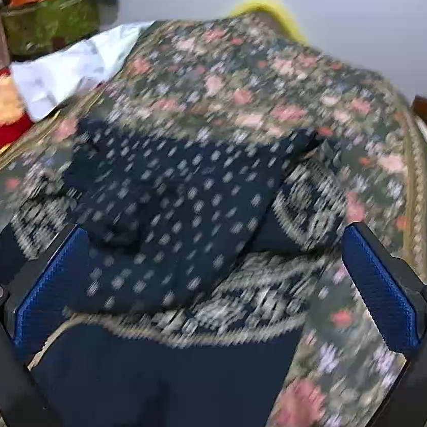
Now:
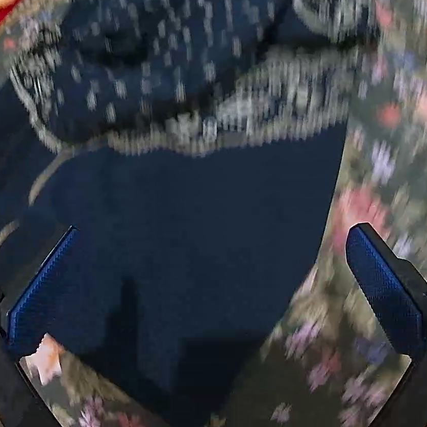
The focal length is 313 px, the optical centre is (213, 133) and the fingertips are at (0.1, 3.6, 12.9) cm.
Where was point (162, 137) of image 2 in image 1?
[150, 331]
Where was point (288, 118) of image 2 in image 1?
[254, 324]
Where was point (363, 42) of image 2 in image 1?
[330, 251]
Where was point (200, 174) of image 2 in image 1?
[179, 367]
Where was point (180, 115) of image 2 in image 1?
[167, 311]
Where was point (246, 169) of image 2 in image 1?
[215, 368]
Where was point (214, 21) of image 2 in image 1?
[201, 222]
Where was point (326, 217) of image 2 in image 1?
[273, 404]
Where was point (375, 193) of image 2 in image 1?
[317, 384]
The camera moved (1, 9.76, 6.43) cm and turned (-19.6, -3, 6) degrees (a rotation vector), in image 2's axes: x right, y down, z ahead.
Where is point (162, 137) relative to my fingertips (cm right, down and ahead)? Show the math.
Same point in image 1: (150, 331)
Lens distortion: too large to triangulate
Depth ≈ 25.8 cm
Right of the camera = (x − centre x) × depth ÷ focal length = (162 − 213) × 25.8 ÷ 313 = -4.2 cm
Down from the camera = (y − centre y) × depth ÷ focal length = (137 − 133) × 25.8 ÷ 313 = 0.3 cm
From the fingertips = (right, down, depth) − fingertips = (-4.2, 0.3, 25.8) − (0.1, 3.6, 12.9) = (-4.3, -3.3, 12.9) cm
If I closed now, would that point be between the fingertips? no
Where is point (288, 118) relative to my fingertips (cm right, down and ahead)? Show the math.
Same point in image 1: (254, 324)
Lens distortion: too large to triangulate
Depth ≈ 25.3 cm
Right of the camera ≈ 6.2 cm
Down from the camera ≈ -1.3 cm
From the fingertips = (right, down, depth) − fingertips = (6.2, -1.3, 25.3) − (0.1, 3.6, 12.9) = (6.1, -4.9, 12.4) cm
If I closed now, would that point be between the fingertips? no
